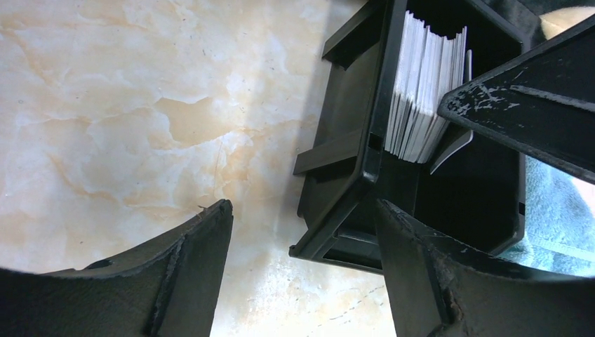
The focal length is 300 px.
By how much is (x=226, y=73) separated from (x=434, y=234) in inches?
5.98

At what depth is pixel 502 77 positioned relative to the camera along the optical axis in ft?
0.446

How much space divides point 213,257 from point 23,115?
0.382ft

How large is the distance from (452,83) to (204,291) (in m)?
0.162

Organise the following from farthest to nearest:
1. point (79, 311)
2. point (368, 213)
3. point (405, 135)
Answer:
point (368, 213) > point (405, 135) > point (79, 311)

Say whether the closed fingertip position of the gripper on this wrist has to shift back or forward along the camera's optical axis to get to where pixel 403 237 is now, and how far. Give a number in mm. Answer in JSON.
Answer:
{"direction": "back", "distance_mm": 43}

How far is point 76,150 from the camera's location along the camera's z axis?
14.9 cm

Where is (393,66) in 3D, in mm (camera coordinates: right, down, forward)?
(44, -49, 146)

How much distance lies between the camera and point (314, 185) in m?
0.184

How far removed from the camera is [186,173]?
0.171m

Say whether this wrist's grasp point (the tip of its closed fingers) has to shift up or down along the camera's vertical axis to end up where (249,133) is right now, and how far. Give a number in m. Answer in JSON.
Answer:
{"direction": "up", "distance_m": 0.041}

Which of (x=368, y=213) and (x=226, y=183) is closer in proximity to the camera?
(x=226, y=183)

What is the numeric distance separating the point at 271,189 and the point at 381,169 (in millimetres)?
90

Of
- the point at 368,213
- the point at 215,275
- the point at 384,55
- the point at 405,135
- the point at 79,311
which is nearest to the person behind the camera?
the point at 79,311

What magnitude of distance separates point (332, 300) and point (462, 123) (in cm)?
13.5

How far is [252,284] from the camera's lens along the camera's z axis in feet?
0.585

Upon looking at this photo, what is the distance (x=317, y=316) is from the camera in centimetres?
19.4

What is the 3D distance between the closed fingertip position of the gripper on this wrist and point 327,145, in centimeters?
3.8

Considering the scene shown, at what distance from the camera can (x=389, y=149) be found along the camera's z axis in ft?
0.717

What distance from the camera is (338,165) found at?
15.4 centimetres

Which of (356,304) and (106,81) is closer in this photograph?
(106,81)

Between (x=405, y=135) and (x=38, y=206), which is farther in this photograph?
(x=405, y=135)

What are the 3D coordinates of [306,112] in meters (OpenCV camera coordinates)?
(0.003, -0.039, 0.212)

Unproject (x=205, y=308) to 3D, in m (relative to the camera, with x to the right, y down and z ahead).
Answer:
(-0.035, 0.051, 0.109)

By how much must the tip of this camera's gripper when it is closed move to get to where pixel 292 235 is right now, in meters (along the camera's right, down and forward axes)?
(-0.007, 0.023, 0.044)

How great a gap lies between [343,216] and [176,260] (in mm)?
81

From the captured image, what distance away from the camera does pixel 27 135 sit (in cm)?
14.1
